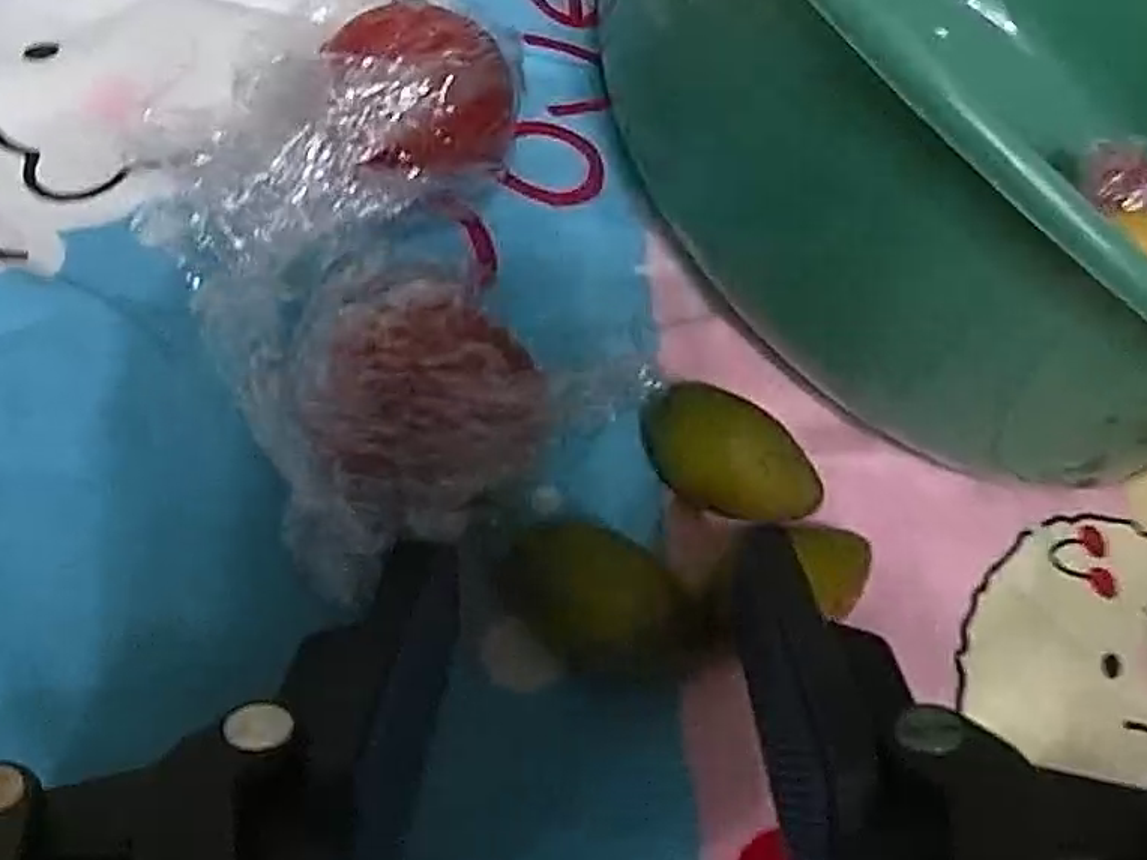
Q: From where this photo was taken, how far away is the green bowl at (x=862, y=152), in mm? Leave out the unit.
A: 119
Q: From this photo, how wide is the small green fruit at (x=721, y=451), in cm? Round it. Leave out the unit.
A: 2
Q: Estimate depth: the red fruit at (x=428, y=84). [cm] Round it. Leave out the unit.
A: 14
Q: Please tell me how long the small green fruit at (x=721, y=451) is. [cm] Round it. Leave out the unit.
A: 3
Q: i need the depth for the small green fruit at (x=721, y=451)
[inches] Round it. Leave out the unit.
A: 6
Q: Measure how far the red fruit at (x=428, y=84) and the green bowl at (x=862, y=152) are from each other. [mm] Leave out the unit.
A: 66
